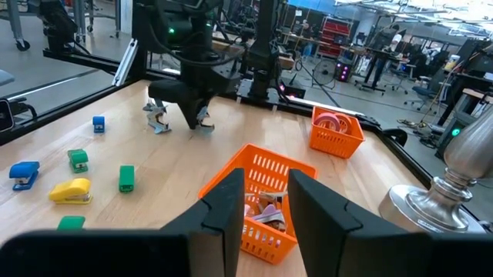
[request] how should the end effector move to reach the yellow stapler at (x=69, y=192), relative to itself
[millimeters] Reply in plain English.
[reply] 203 millimetres left, 95 millimetres down and 136 millimetres forward from the fingertips.
